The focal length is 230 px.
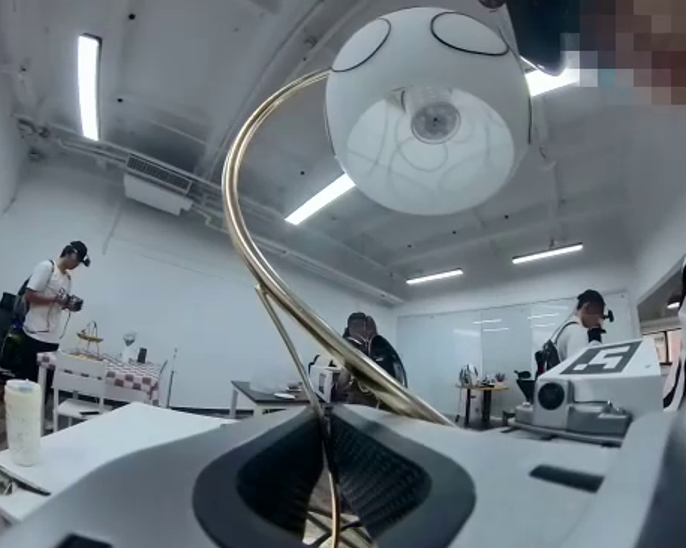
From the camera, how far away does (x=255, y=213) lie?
3.572 m

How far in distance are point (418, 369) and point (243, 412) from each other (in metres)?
4.179

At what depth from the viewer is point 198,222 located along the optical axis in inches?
130.36

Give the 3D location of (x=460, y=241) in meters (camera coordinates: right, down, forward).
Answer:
(2.526, -0.727, 4.634)

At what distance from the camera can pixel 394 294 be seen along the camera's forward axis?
630.3 centimetres

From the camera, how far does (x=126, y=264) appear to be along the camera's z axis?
2445mm

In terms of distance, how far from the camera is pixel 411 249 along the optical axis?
5536 mm

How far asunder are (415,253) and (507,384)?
3.546 m

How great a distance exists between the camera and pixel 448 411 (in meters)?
4.330

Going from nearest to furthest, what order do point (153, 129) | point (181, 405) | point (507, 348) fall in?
point (153, 129), point (181, 405), point (507, 348)

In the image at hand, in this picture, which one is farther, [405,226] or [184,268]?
[405,226]

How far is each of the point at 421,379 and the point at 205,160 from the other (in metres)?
6.166

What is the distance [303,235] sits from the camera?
4.604 meters

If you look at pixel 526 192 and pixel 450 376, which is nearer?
pixel 526 192

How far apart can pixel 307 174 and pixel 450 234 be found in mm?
3256

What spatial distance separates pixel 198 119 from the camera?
7.050 feet

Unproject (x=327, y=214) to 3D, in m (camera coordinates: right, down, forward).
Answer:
(-0.308, -1.196, 4.512)
